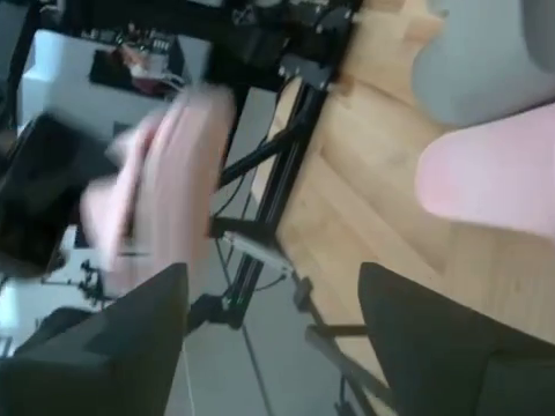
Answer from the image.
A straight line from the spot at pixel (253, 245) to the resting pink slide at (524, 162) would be 51.9 centimetres long.
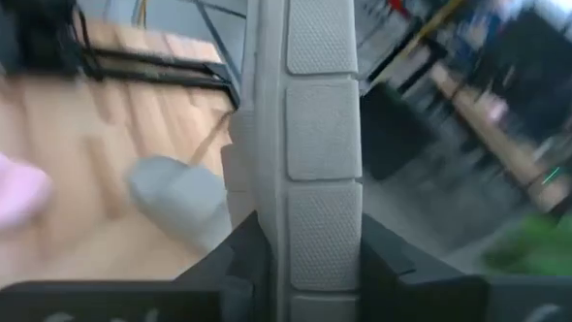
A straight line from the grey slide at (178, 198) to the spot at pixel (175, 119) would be 26.5 centimetres long.
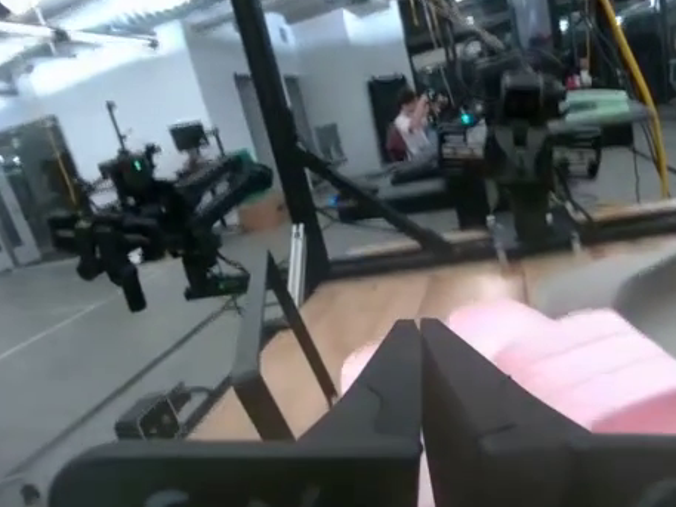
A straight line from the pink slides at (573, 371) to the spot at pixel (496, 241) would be 51.2 centimetres long.
